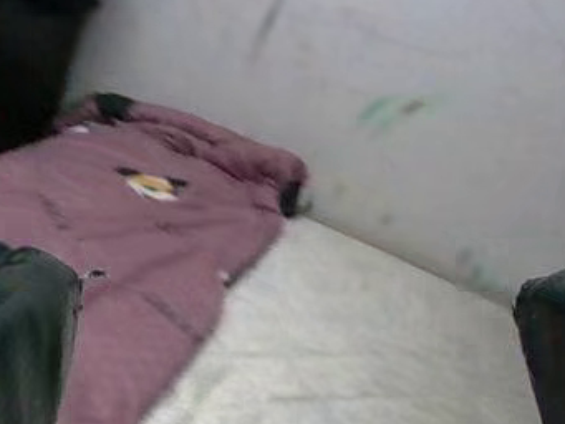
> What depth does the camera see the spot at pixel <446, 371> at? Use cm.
105.8 centimetres.
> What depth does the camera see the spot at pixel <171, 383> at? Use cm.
75.7 centimetres.
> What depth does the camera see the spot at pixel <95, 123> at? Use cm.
141.6 centimetres.
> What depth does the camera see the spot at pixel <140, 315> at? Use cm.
82.1 centimetres.
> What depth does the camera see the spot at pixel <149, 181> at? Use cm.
123.4 centimetres.
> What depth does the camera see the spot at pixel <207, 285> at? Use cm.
96.0 centimetres.
